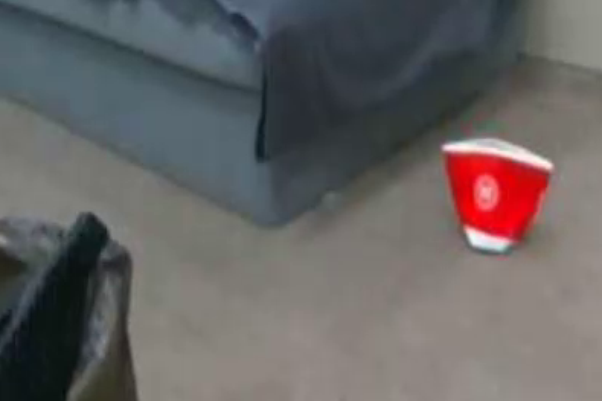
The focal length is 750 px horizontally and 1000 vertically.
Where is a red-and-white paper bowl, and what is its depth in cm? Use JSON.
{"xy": [497, 179], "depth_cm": 101.7}
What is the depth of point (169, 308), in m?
0.987
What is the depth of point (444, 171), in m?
1.225
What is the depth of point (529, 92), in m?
1.450
